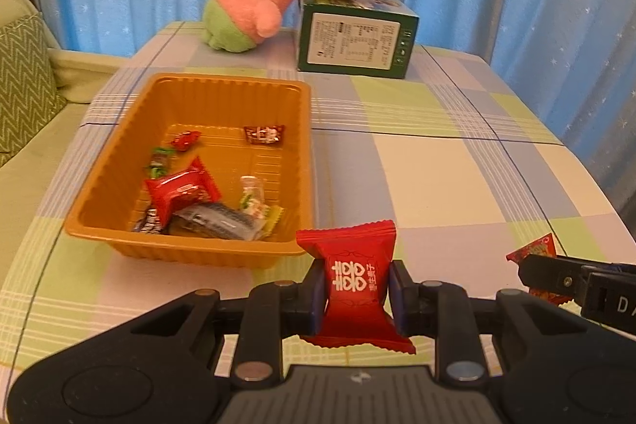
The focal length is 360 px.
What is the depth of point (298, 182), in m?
0.325
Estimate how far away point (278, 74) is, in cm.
59.8
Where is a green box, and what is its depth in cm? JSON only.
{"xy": [365, 34], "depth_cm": 59.8}
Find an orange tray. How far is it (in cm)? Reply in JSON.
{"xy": [174, 104], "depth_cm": 43.3}
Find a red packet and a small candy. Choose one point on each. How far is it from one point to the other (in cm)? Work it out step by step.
Red packet: pixel (357, 254), depth: about 14.5 cm
Small candy: pixel (271, 134), depth: about 44.5 cm
Difference across the image: about 14.1 cm
Depth difference = 44.5 - 14.5 = 30.0 cm
Distance = sqrt(difference across the image^2 + depth difference^2) = sqrt(14.1^2 + 30.0^2) = 33.1 cm
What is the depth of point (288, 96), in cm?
45.7
